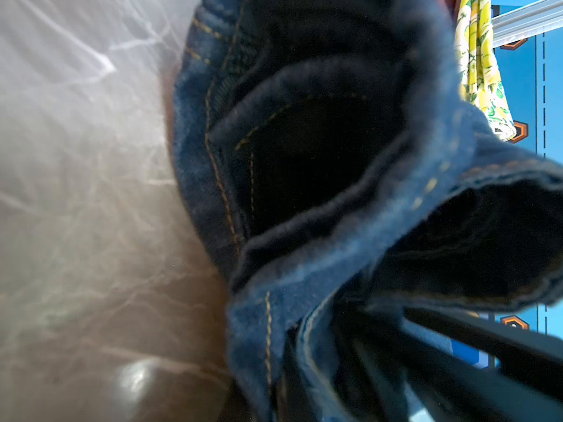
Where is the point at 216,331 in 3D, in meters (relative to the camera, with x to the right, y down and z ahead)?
(-0.023, 0.040, 0.086)

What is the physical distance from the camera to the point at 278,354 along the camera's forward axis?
0.077m

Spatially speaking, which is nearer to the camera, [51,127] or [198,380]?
[51,127]

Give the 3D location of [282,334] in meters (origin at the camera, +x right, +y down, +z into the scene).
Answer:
(0.000, 0.035, 0.075)

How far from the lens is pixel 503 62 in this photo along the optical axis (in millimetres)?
583

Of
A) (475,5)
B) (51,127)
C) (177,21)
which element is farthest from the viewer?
(475,5)

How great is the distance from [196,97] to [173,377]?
80 mm

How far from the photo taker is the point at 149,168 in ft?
0.220

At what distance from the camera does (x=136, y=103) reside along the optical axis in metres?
0.063

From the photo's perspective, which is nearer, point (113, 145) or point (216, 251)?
point (113, 145)

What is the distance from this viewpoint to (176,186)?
0.073 meters

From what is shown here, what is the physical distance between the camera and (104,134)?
58 millimetres

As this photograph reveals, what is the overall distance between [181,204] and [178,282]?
0.022 metres

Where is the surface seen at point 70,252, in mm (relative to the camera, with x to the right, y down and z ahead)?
(-49, 9, 54)

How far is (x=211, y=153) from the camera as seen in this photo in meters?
0.077

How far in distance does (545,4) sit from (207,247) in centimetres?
81.1

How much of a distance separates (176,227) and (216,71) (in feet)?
0.151

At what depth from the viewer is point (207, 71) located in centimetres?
7.1

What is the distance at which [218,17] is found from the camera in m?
0.066

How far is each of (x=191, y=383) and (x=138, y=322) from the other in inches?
1.14

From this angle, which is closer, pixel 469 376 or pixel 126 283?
pixel 126 283

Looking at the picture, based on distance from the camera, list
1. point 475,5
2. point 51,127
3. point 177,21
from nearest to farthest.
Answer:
1. point 51,127
2. point 177,21
3. point 475,5

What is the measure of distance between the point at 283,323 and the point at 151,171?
5.6 centimetres
